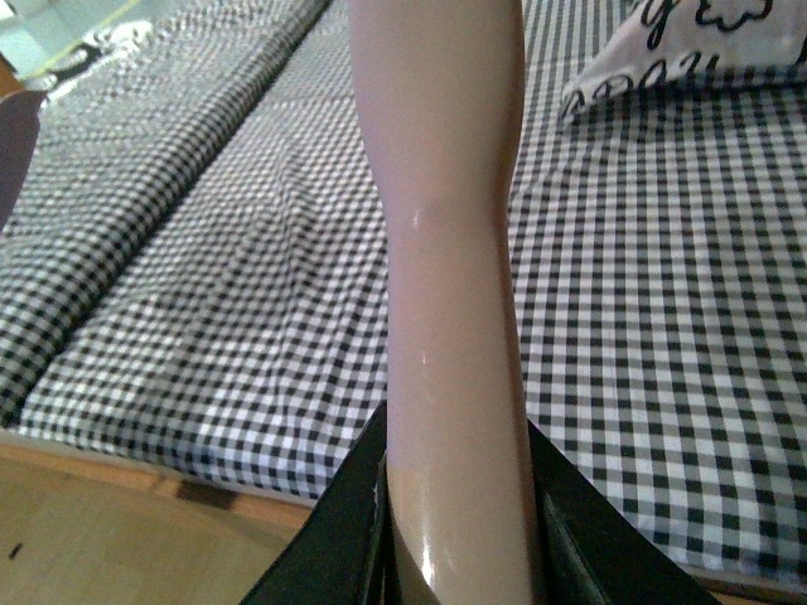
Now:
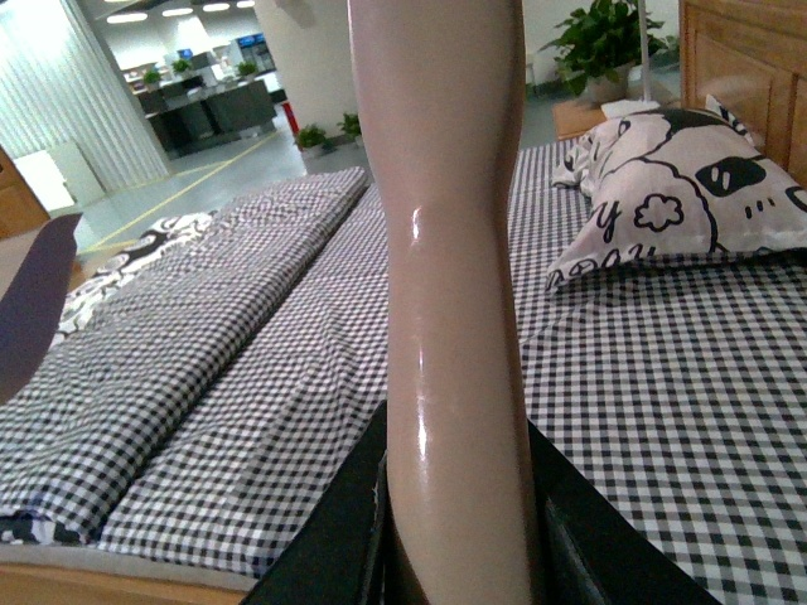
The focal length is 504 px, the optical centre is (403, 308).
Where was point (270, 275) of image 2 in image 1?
[214, 100]
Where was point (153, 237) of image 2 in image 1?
[84, 53]
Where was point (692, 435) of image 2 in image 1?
[739, 323]
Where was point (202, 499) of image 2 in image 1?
[129, 382]
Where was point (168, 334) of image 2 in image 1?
[87, 177]
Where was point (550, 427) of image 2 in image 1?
[550, 306]
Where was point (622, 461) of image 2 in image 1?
[641, 355]
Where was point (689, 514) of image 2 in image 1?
[724, 431]
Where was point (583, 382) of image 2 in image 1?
[597, 246]
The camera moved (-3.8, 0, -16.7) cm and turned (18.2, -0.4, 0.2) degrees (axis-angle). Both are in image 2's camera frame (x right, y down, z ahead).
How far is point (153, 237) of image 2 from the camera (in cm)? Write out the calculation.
Same point in image 1: (84, 53)
Lens distortion: small
Without the rotation = (84, 53) rotated by (-18.2, 0.4, -0.2) degrees = (119, 233)
Parallax in x = 119 - 153 = -34 px
Pixels from centre = 119 - 403 = -284 px
Depth = (focal length · move right - pixels from centre · move ahead) / parallax = (504 · (-3.8) - (-284) · (-16.7)) / (-34) = (-1915.2 - 4742.8) / (-34) = -6658 / (-34) = 195.8 cm
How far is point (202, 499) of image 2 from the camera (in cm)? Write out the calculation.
Same point in image 1: (129, 382)
Lens distortion: small
Without the rotation = (129, 382) rotated by (-18.2, 0.4, -0.2) degrees = (105, 560)
Parallax in x = 105 - 202 = -97 px
Pixels from centre = 105 - 403 = -298 px
Depth = (focal length · move right - pixels from centre · move ahead) / parallax = (504 · (-3.8) - (-298) · (-16.7)) / (-97) = (-1915.2 - 4976.6) / (-97) = -6891.8 / (-97) = 71.0 cm
